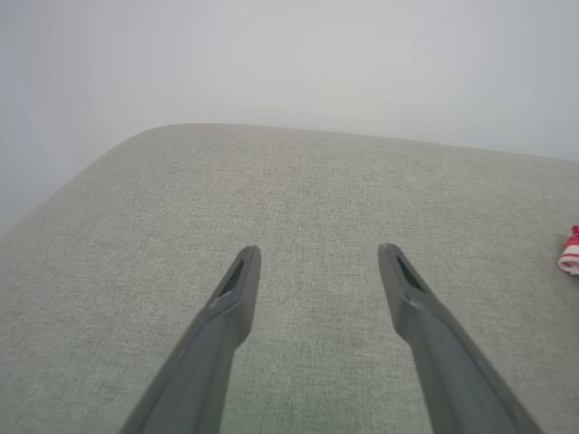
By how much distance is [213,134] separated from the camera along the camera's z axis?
37.2cm

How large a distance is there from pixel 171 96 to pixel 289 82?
7.88 inches

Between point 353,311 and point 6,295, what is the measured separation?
0.22 meters

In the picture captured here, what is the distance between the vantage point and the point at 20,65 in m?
0.48

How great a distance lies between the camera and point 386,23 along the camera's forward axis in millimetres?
406

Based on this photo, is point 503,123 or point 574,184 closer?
point 574,184

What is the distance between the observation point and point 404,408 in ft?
0.46

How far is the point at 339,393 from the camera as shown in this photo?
148 mm

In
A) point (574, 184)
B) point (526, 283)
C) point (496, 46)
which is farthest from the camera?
point (496, 46)

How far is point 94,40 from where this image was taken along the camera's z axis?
1.497 ft

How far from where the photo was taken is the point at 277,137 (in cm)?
36.1

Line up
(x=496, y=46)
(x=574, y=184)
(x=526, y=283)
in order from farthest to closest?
1. (x=496, y=46)
2. (x=574, y=184)
3. (x=526, y=283)

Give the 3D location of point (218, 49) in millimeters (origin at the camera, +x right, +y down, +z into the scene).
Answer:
(-110, -259, 456)

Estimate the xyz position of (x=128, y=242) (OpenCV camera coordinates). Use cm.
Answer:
(-12.1, 1.9, 23.2)

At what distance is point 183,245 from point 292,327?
0.10 meters

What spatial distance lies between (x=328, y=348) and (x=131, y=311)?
0.394ft

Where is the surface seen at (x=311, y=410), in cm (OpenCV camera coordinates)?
(1.0, 9.4, 14.4)

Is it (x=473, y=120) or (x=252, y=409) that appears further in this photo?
(x=473, y=120)

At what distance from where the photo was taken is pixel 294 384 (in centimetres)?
15.2

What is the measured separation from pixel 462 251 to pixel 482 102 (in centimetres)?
37.8

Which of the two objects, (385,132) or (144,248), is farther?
(385,132)

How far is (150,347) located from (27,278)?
0.373 ft

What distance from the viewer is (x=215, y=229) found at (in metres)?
0.24
